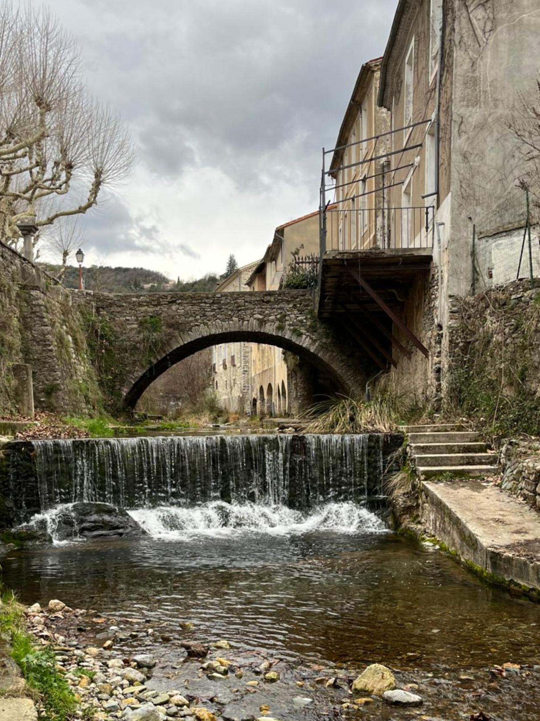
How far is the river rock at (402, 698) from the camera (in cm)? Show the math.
Edges: (382, 695), (421, 698)
Actual span: about 22.1 cm
Span in the image = sqrt((421 - 382)^2 + (698 - 695)^2) = 39 px
Focal length: about 660 px
Depth = focal length * actual span / span in the image = 660 * 22.1 / 39 = 374.0 cm
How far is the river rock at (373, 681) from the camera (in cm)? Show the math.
Edges: (351, 685), (396, 685)
Actual span: about 26.0 cm
Span in the image = 396 - 351 = 45 px
Depth = focal length * actual span / span in the image = 660 * 26.0 / 45 = 381.3 cm
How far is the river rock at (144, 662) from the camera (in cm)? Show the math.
Edges: (132, 660), (157, 662)
Actual span: about 16.2 cm
Span in the image = sqrt((157 - 132)^2 + (662 - 660)^2) = 25 px
Depth = focal length * actual span / span in the image = 660 * 16.2 / 25 = 427.7 cm
